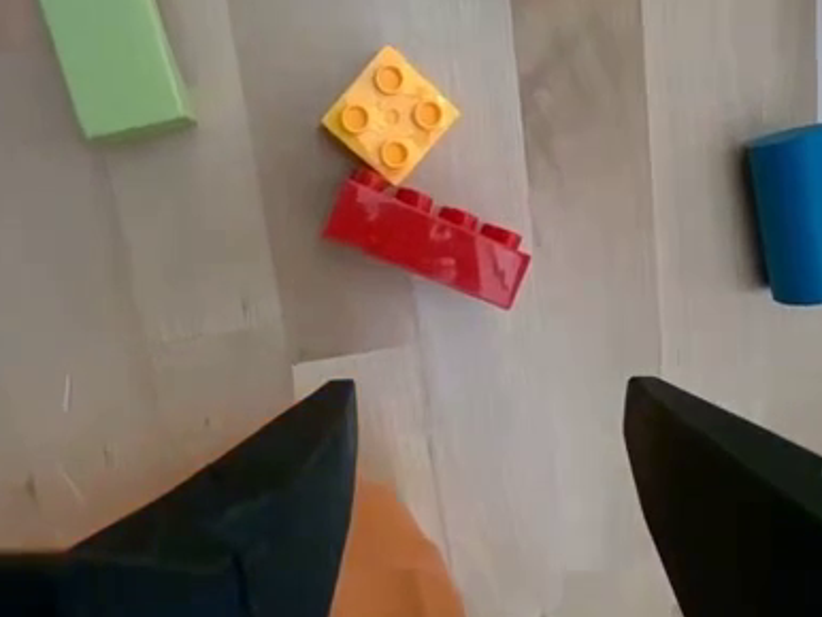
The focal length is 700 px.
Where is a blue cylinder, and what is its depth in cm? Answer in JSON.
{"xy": [803, 211], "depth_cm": 24.3}
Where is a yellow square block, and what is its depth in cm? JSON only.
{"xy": [390, 118], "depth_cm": 21.9}
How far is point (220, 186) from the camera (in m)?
0.230
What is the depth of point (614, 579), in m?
0.290
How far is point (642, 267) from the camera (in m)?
0.263
